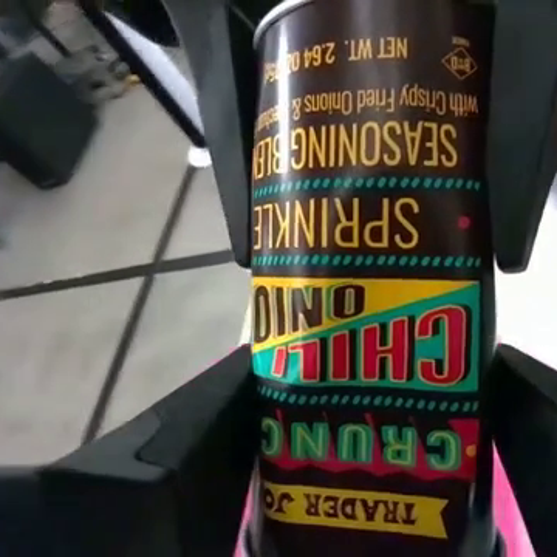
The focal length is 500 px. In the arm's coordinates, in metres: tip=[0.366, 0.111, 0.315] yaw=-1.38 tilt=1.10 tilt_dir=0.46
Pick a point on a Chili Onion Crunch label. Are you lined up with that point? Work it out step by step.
Chili Onion Crunch label: at (365, 279)
Spot straight below the gripper: (377, 370)
Offset right in the image ≈ 0.013 m, after correcting for the viewing angle (in raw pixels, the point is left of the landing spot)
Offset up in the image ≈ -0.006 m, after correcting for the viewing angle (in raw pixels, the point is above the landing spot)
Image right, in the arm's axes = (cos(yaw), sin(yaw)) = (cos(-1.38), sin(-1.38)) = (0.190, -0.982)
Image up, in the arm's axes = (-sin(yaw), cos(yaw)) = (0.982, 0.190)
Move = offset right × image right + offset up × image up = 0.013 × (0.190, -0.982) + (-0.006) × (0.982, 0.190) = (-0.003, -0.014) m
Target = tip + move = (0.366, 0.111) + (-0.003, -0.014) = (0.363, 0.097) m
Distance to move = √((-0.003)² + (-0.014)²) = 0.014 m
Lined up (within 0.02 m)? 0.014 < 0.02, so yes
